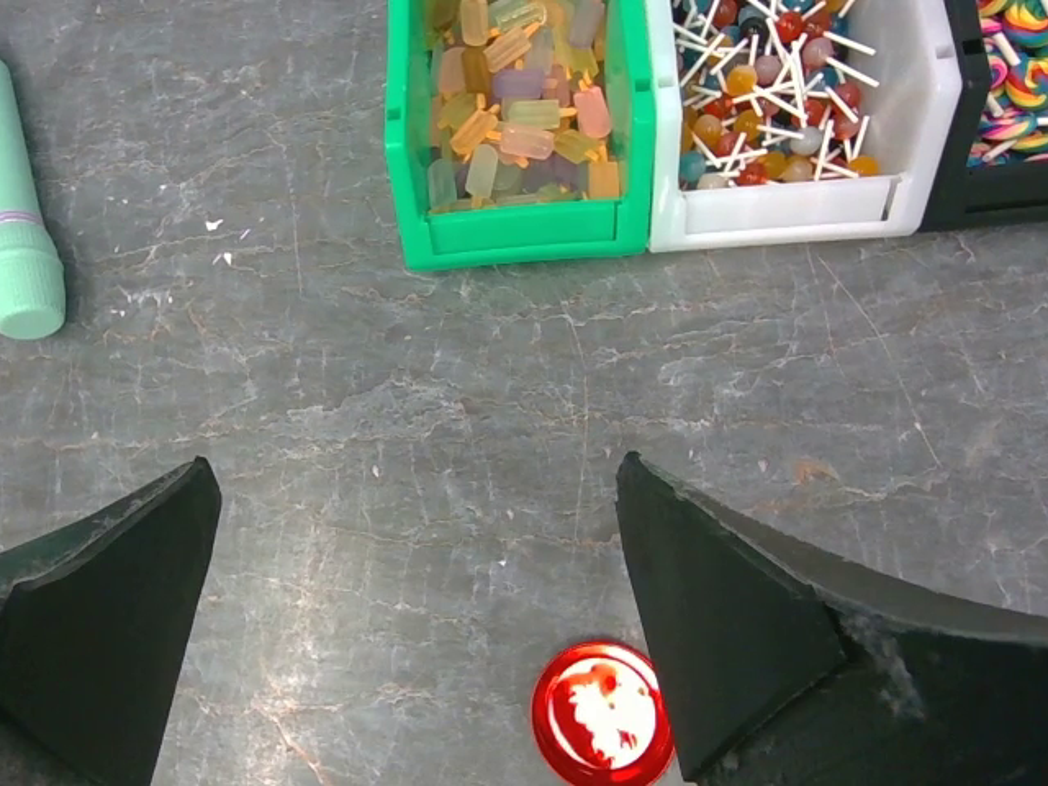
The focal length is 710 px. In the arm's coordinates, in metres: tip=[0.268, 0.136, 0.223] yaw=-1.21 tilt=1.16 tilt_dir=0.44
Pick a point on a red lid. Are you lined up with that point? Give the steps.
Red lid: pixel (601, 729)
Where the gripper would land if lowered straight down: (499, 540)
Gap right in the picture ~ 0.044 m
Gap up in the picture ~ -0.085 m
Picture right, in the arm's axes = (cos(yaw), sin(yaw)) = (cos(-1.21), sin(-1.21)) = (0.353, -0.936)
Picture up, in the arm's axes = (-sin(yaw), cos(yaw)) = (0.936, 0.353)
Move = gap right * picture right + gap up * picture up = 0.044 * (0.353, -0.936) + (-0.085) * (0.936, 0.353) = (-0.064, -0.071) m
Goal = tip + move = (0.268, 0.136) + (-0.064, -0.071) = (0.204, 0.065) m
Distance to move = sqrt((-0.064)**2 + (-0.071)**2) = 0.096 m
Lined up (within 0.02 m)? 0.096 >= 0.02, so no
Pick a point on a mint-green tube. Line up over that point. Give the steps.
Mint-green tube: pixel (18, 257)
Where the gripper would land if lowered straight down: (499, 540)
Gap right in the picture ~ -0.260 m
Gap up in the picture ~ 0.157 m
Picture right, in the arm's axes = (cos(yaw), sin(yaw)) = (cos(-1.21), sin(-1.21)) = (0.353, -0.936)
Picture up, in the arm's axes = (-sin(yaw), cos(yaw)) = (0.936, 0.353)
Move = gap right * picture right + gap up * picture up = -0.260 * (0.353, -0.936) + 0.157 * (0.936, 0.353) = (0.055, 0.299) m
Goal = tip + move = (0.268, 0.136) + (0.055, 0.299) = (0.323, 0.435) m
Distance to move = sqrt(0.055**2 + 0.299**2) = 0.304 m
Lined up before the move (within 0.02 m)? 0.304 >= 0.02, so no
